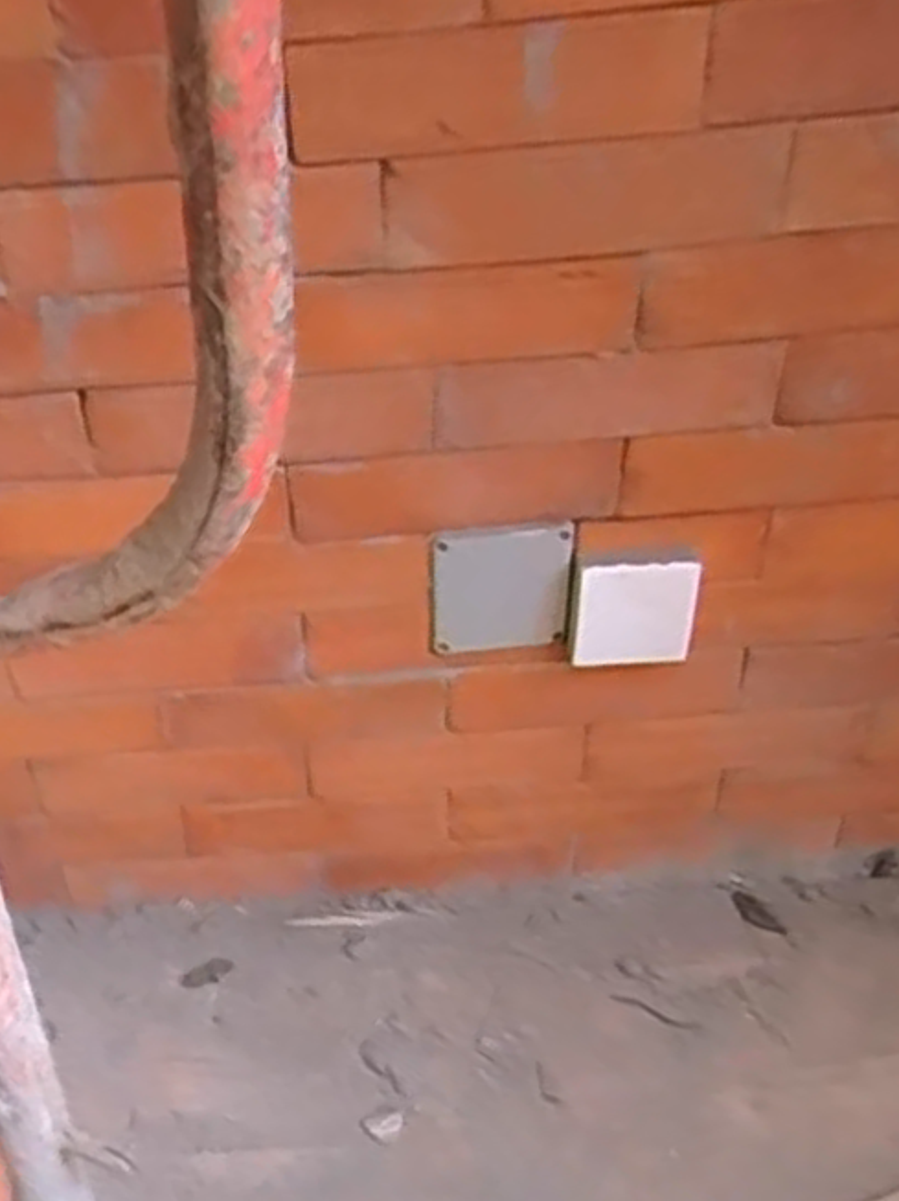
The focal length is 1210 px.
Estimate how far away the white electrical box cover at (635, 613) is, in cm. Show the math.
Endpoints: (571, 613), (696, 613)
True span ≈ 9.4 cm
Span in the image = 696 - 571 = 125 px
Depth = focal length · true span / span in the image = 1210 · 9.4 / 125 = 91.0 cm
